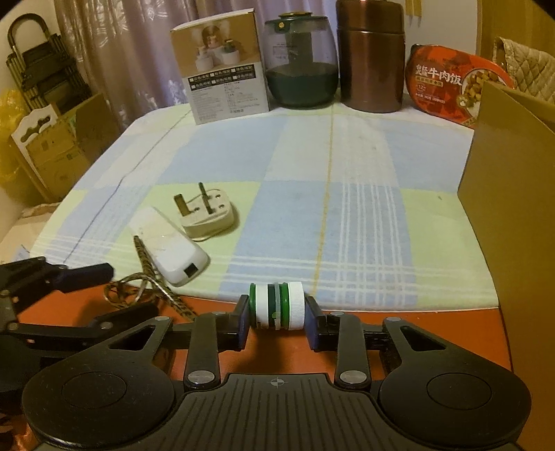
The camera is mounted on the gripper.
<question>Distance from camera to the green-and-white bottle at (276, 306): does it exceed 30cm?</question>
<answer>no</answer>
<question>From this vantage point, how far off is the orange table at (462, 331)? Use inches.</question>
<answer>approx. 5.7in</answer>
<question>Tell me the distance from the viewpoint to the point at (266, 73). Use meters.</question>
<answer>approx. 0.366m</answer>
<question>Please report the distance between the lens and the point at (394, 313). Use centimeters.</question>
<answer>approx. 16.5cm</answer>
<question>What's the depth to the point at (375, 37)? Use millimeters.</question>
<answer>approx. 278mm</answer>
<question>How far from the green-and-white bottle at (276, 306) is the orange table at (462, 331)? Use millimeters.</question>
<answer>approx. 138mm</answer>
